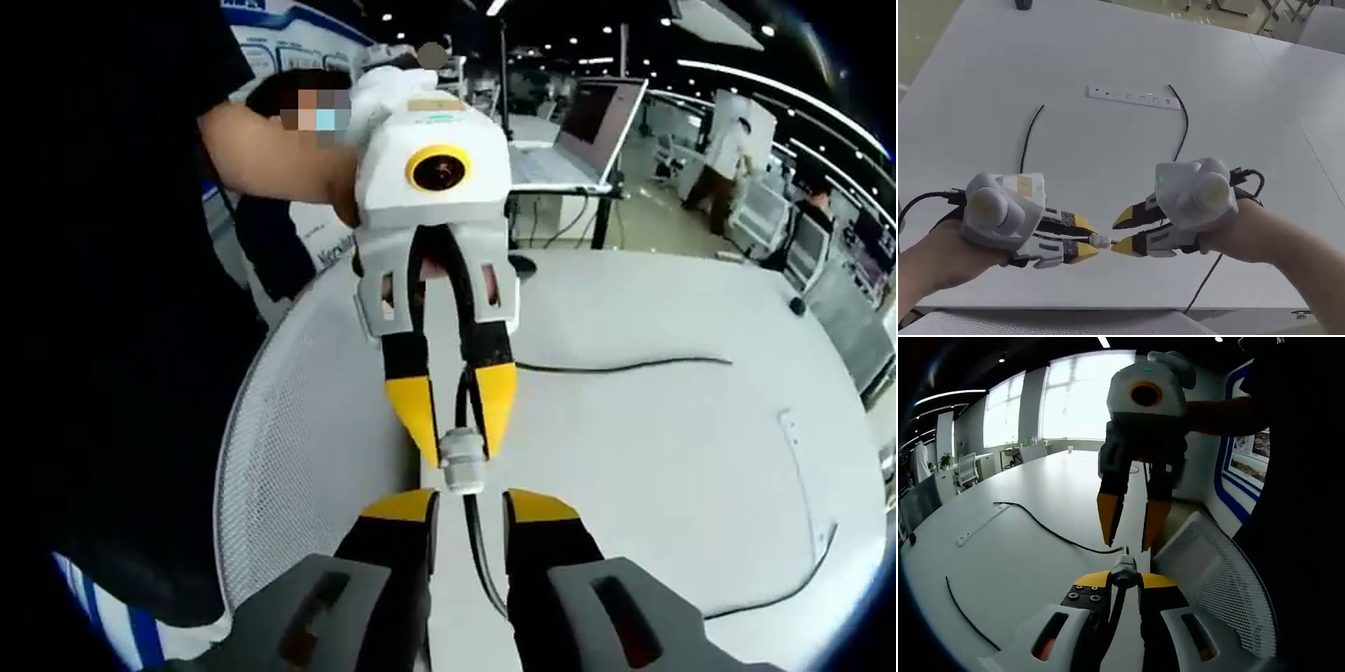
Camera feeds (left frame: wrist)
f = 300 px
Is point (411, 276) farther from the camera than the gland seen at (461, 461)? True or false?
True.
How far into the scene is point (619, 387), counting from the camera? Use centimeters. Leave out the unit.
34.4
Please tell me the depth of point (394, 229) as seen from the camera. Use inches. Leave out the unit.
5.9
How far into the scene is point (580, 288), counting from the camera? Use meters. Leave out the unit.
0.474
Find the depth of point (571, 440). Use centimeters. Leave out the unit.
30.6
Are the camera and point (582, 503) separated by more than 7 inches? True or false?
True.
